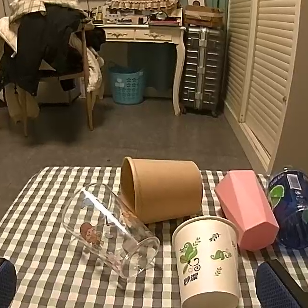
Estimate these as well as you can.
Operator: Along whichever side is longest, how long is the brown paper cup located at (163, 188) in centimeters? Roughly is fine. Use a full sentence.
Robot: End to end, the brown paper cup located at (163, 188) spans about 11 cm.
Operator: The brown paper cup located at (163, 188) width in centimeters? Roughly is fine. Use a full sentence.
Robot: For the brown paper cup located at (163, 188), the width is 8 cm.
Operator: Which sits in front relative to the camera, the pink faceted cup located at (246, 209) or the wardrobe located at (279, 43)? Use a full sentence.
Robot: Comparing the pink faceted cup located at (246, 209) and the wardrobe located at (279, 43), the smaller distance from the camera belongs to the pink faceted cup.
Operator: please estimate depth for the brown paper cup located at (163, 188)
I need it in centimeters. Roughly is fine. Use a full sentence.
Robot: The scene depth at the brown paper cup located at (163, 188) is 34 cm.
